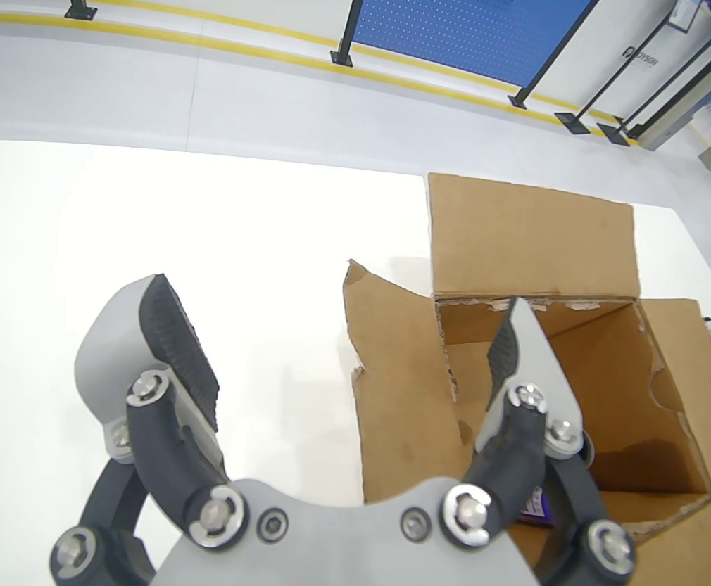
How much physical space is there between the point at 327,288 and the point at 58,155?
0.400 metres

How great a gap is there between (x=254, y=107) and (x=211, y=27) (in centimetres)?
69.1

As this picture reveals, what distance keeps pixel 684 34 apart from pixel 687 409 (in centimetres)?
343.9

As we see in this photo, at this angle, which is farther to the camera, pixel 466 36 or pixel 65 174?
pixel 466 36

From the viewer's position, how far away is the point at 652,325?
15.50 inches

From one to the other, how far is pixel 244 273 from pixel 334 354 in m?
0.156

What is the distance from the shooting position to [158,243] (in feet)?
1.371

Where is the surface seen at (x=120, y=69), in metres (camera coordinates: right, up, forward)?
(-1.150, 1.096, 1.555)

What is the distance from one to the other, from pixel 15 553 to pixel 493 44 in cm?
299.6

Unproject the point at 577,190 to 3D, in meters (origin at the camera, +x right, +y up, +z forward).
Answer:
(1.574, 0.722, 2.310)

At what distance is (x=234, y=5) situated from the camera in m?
1.819

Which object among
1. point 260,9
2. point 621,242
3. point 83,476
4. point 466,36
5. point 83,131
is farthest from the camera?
point 466,36

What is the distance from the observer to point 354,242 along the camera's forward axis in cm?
51.0

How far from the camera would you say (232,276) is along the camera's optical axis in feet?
1.410

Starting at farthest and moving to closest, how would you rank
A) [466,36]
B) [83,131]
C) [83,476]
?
[466,36], [83,131], [83,476]

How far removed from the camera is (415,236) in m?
0.553

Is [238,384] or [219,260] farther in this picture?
[219,260]

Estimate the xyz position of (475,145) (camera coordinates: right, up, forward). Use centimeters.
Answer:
(78.7, 96.9, 216.5)

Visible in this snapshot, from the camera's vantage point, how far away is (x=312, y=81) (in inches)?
76.25

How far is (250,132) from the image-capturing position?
5.325ft

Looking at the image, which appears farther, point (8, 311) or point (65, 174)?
point (65, 174)

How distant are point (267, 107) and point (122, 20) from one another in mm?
966

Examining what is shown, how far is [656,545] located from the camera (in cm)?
27.0
